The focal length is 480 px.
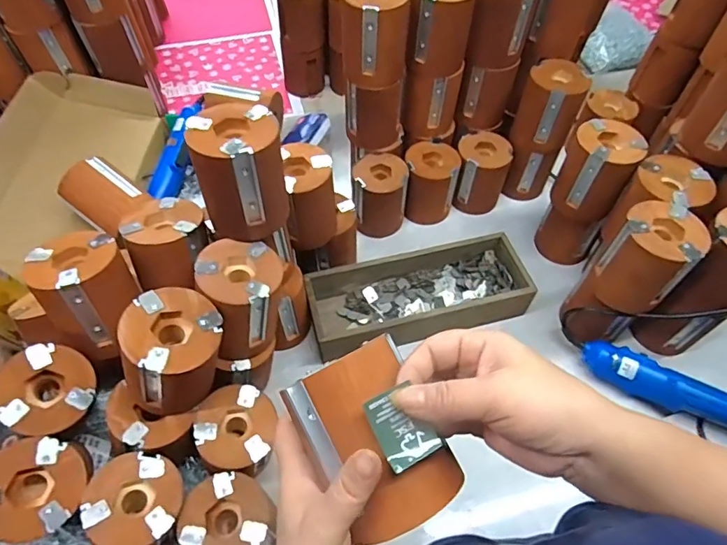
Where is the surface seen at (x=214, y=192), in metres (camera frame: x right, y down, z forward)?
(-0.135, -0.073, 0.434)

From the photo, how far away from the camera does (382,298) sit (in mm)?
645

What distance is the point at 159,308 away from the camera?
1.325 feet

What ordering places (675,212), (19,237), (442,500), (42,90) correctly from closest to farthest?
(442,500) < (675,212) < (19,237) < (42,90)

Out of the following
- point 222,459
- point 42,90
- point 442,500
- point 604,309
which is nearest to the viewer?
point 442,500

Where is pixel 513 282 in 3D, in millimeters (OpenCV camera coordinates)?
(200, 13, 637)

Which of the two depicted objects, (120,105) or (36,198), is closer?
(36,198)

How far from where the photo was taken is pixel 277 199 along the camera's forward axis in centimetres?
46.3

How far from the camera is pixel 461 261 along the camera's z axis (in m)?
0.667

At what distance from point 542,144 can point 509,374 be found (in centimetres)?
52.7

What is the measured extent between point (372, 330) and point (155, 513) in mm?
296

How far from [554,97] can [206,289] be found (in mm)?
500

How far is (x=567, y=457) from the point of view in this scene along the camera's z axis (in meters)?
0.238

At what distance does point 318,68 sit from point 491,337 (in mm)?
758

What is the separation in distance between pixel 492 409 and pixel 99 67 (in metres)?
0.833

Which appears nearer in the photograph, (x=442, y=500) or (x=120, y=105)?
(x=442, y=500)

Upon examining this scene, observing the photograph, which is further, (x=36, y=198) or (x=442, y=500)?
(x=36, y=198)

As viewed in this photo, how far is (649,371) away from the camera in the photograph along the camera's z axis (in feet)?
1.849

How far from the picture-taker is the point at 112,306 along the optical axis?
0.449 meters

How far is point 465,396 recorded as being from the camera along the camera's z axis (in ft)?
0.792

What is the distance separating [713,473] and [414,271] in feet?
1.500

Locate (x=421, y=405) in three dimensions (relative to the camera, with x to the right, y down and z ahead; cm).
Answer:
(3.0, 7.0, 25.0)

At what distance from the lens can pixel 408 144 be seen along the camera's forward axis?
0.721 m
